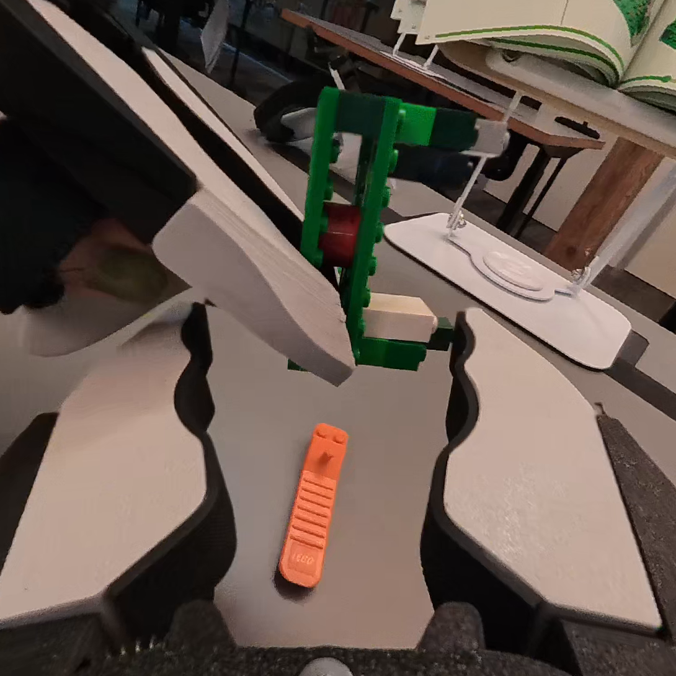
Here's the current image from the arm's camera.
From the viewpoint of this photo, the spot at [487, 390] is 0.096 meters away.
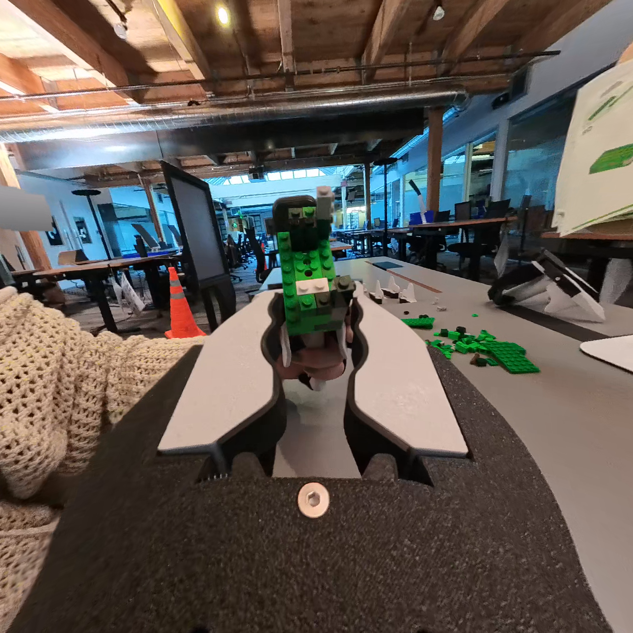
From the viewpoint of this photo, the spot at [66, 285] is 4.865 meters away.
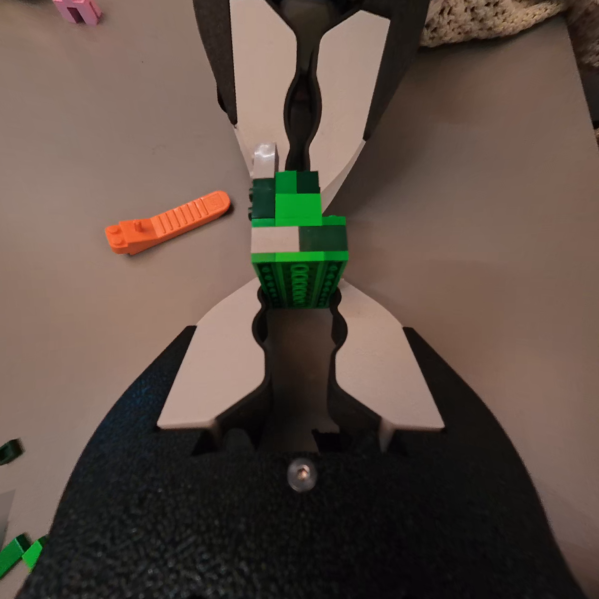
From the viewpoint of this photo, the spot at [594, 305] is 0.145 meters away.
